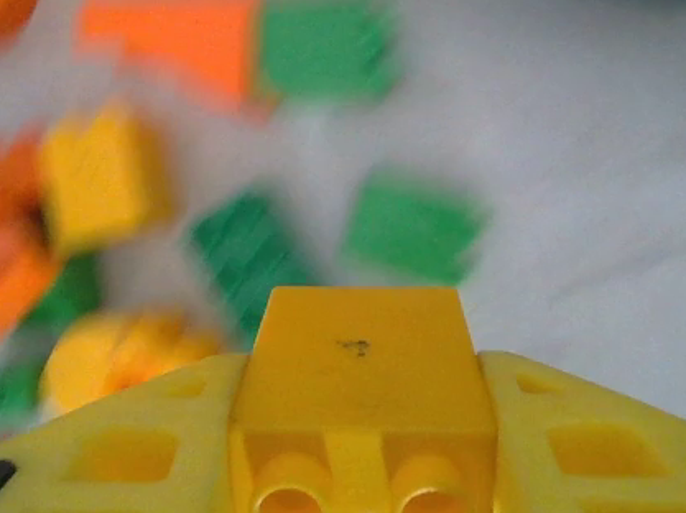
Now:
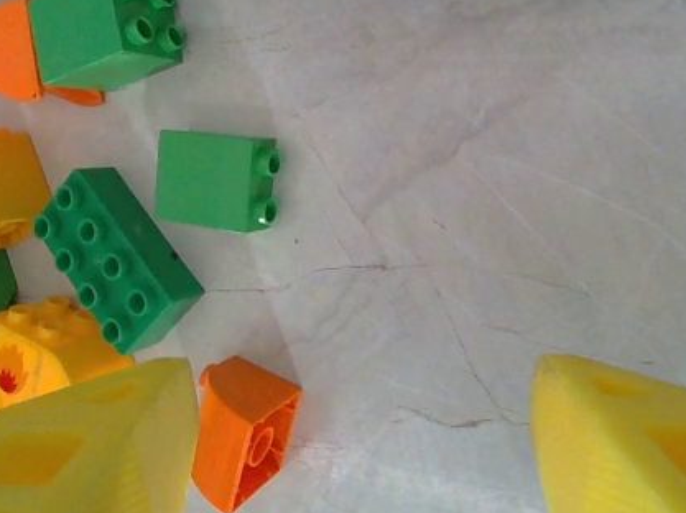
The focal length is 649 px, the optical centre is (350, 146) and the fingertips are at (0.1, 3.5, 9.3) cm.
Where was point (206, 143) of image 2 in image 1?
[421, 194]
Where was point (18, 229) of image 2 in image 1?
[132, 228]
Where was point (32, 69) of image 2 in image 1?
[237, 71]
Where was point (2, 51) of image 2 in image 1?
[209, 42]
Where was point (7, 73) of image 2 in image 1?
[210, 66]
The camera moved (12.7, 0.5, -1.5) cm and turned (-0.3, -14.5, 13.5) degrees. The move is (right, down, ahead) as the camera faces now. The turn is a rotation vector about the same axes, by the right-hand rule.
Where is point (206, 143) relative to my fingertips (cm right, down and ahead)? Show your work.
Match in image 1: (421, 194)
Lens distortion: small
Corrected for the turn = (421, 194) rotated by (0.3, 14.5, -13.5) degrees = (604, 154)
Shift in x = 604 - 206 = 398 px
Pixels from centre = 604 - 350 = 254 px
Depth = (focal length * move right - pixels from centre * move ahead) / shift = (649 * 12.7 - 254 * (-1.5)) / 398 = (8242.3 - (-381)) / 398 = 8623.3 / 398 = 21.7 cm
Right of the camera = (x - centre x) * depth / focal length = (206 - 350) * 21.7 / 649 = -4.8 cm
Down from the camera = (y - centre y) * depth / focal length = (143 - 146) * 21.7 / 649 = -0.1 cm
From the fingertips = (right, down, depth) - fingertips = (-4.8, -0.1, 21.7) - (0.1, 3.5, 9.3) = (-4.9, -3.6, 12.4) cm
Would the fingertips close on that exact spot? no
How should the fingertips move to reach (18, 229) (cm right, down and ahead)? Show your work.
Match in image 1: (132, 228)
Lens distortion: small
Corrected for the turn = (132, 228) rotated by (0.3, 14.5, -13.5) degrees = (326, 248)
Shift in x = 326 - 18 = 308 px
Pixels from centre = 326 - 350 = -24 px
Depth = (focal length * move right - pixels from centre * move ahead) / shift = (649 * 12.7 - (-24) * (-1.5)) / 308 = (8242.3 - 36) / 308 = 8206.3 / 308 = 26.6 cm
Right of the camera = (x - centre x) * depth / focal length = (18 - 350) * 26.6 / 649 = -13.6 cm
Down from the camera = (y - centre y) * depth / focal length = (229 - 146) * 26.6 / 649 = 3.4 cm
From the fingertips = (right, down, depth) - fingertips = (-13.6, 3.4, 26.6) - (0.1, 3.5, 9.3) = (-13.7, -0.1, 17.3) cm
Would the fingertips close on that exact spot? no
